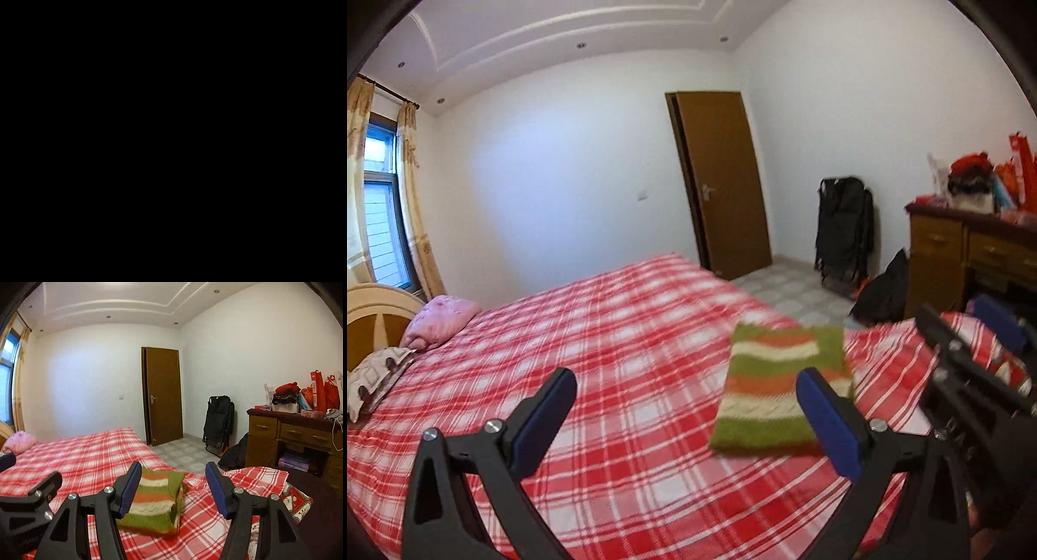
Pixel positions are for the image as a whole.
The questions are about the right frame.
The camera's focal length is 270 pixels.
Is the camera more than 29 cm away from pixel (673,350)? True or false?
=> true
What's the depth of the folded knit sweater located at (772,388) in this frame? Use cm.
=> around 34.3 cm
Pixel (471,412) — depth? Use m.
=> around 0.435 m
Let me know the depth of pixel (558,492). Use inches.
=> around 10.0 in
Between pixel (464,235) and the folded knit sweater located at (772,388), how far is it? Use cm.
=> around 260.9 cm
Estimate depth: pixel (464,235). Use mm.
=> around 1729 mm
